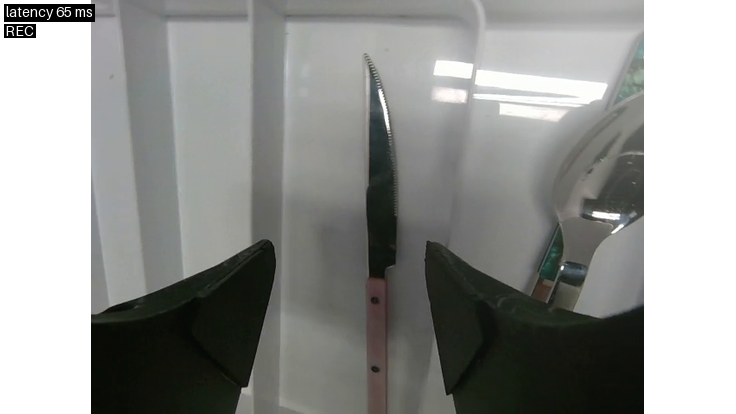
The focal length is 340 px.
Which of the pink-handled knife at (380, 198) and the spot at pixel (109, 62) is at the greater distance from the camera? the spot at pixel (109, 62)
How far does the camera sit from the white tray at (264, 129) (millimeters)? ~192 millimetres
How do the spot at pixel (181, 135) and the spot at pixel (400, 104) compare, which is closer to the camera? the spot at pixel (400, 104)
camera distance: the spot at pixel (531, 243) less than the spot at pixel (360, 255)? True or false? true
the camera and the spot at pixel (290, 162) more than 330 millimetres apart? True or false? false
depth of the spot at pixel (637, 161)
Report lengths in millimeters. ~123 millimetres
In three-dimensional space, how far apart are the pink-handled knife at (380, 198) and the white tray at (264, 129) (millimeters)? ~77 millimetres
